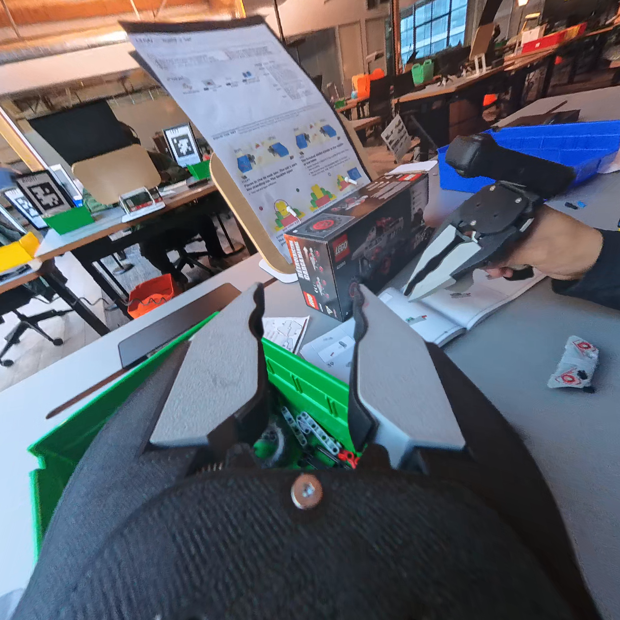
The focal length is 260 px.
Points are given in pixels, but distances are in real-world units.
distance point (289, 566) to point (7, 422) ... 641 mm
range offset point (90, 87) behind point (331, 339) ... 4445 mm
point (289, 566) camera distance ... 41 mm
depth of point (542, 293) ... 366 mm
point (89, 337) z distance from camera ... 2105 mm
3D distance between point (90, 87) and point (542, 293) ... 7507 mm
